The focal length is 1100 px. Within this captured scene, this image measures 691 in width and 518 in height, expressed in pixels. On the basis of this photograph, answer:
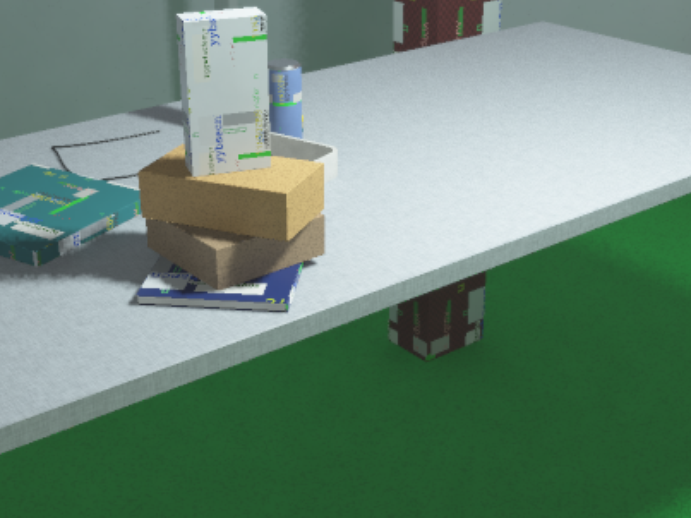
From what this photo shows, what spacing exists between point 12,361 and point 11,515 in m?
1.38

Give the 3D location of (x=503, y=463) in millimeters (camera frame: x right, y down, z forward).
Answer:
(355, 462, 2499)

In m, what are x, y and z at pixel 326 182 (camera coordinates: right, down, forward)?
(-0.026, -0.105, 1.512)

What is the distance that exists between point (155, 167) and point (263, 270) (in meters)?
0.17

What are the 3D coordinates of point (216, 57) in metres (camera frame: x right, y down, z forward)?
(-0.137, -0.214, 1.155)

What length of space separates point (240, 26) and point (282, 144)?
17.45 inches

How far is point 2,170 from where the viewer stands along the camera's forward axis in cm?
156.1

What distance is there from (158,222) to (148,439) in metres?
1.43

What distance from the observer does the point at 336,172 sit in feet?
5.02

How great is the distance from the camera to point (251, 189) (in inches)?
46.16

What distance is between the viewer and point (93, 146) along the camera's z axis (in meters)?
1.65

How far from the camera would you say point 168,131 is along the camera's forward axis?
1717 millimetres

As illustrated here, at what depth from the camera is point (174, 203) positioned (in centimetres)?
121.9

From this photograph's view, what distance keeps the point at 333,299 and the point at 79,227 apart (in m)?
0.35

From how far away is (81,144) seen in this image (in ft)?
5.43

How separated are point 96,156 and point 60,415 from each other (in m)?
0.68

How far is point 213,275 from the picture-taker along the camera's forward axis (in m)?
1.19

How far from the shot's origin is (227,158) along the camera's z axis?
1.21 metres
